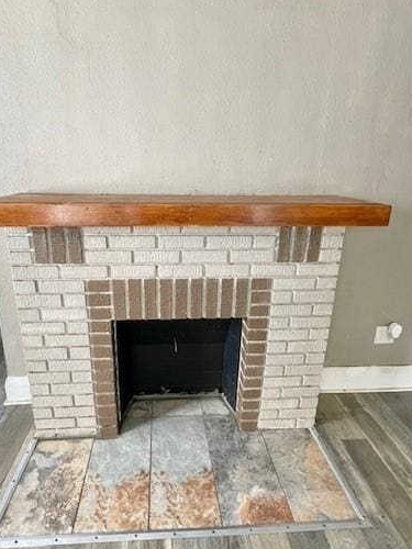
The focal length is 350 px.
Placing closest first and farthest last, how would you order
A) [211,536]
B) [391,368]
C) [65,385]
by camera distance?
1. [211,536]
2. [65,385]
3. [391,368]

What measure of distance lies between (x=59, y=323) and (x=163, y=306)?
0.47 metres

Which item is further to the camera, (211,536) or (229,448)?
(229,448)

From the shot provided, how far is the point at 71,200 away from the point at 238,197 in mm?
741

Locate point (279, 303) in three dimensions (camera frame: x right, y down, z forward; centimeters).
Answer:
(34, 13, 163)

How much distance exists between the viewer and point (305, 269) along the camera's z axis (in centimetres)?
159

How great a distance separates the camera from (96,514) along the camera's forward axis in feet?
4.47

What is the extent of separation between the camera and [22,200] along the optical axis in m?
1.23

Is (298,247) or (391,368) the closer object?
(298,247)

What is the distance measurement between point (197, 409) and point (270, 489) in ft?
1.85

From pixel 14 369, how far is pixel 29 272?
76cm

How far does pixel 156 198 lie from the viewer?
146 centimetres

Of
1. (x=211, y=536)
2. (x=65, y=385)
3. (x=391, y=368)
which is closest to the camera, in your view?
(x=211, y=536)

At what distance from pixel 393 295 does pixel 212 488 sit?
1.39 metres

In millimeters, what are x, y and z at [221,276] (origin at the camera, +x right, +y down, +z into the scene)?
(65, 5, 1543)

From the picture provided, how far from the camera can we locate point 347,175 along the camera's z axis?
1.72 metres

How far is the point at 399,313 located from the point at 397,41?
1381 mm

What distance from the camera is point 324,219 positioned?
133cm

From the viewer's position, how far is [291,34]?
4.86ft

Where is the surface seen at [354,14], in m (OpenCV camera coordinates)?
(0.64, -1.13, 1.50)

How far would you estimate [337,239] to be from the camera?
156 centimetres

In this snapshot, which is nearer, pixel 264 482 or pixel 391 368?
pixel 264 482

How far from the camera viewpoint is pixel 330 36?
1507mm
